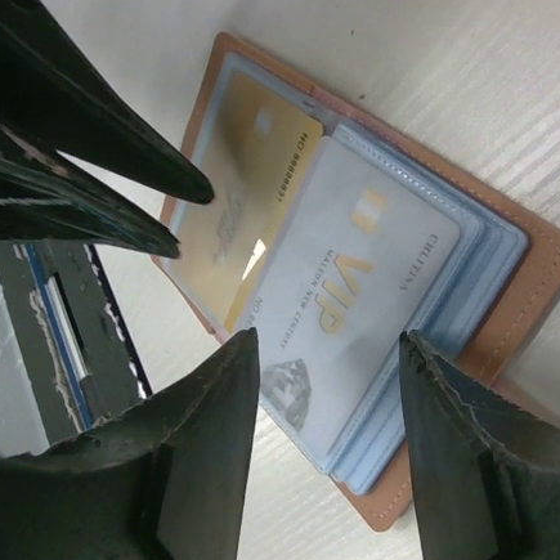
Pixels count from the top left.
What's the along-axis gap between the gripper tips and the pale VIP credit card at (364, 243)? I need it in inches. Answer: around 1.3 inches
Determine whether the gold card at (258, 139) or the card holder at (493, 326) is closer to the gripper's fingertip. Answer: the card holder
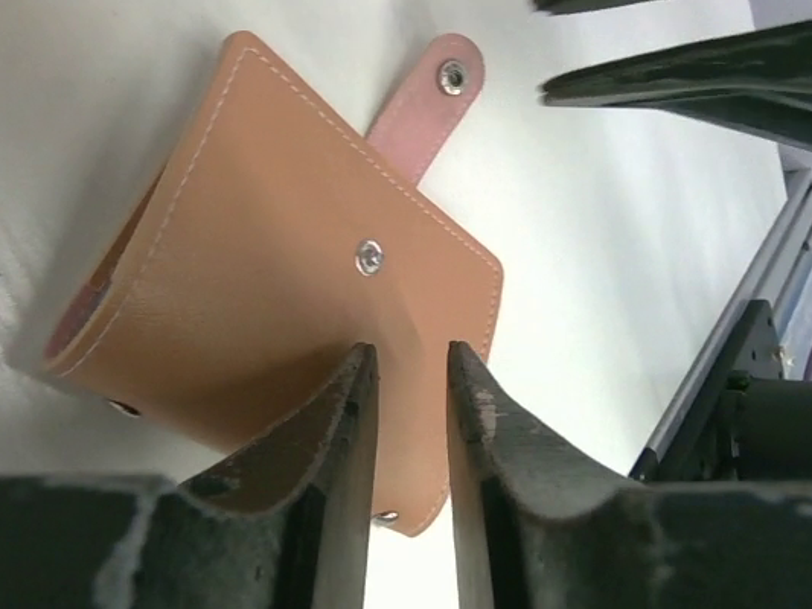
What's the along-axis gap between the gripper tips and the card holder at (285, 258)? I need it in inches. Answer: around 0.4 inches
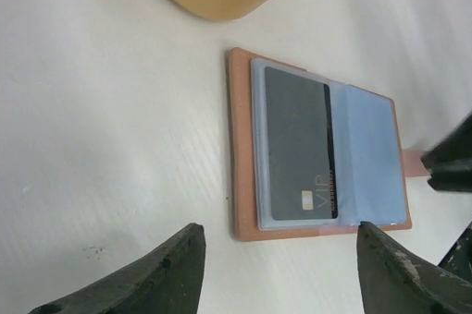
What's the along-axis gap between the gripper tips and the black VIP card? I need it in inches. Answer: around 2.9 inches
